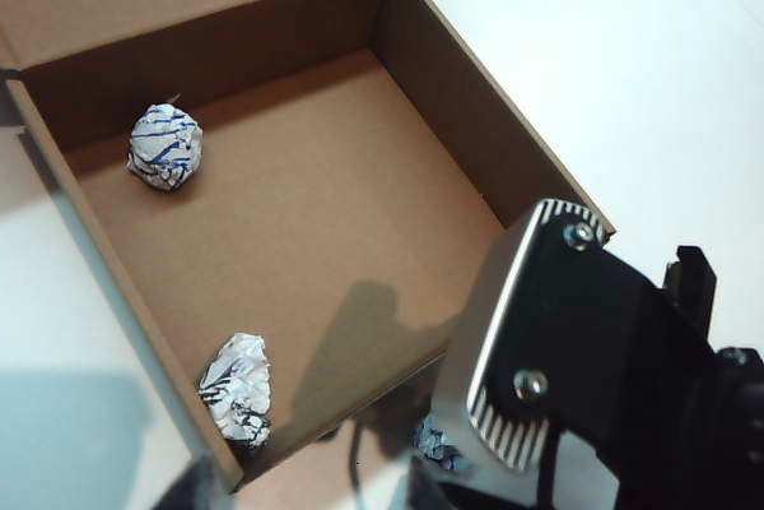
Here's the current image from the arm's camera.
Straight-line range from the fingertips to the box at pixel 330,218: 22.3 cm.
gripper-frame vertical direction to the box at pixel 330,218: Down.
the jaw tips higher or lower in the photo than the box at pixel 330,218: Lower.
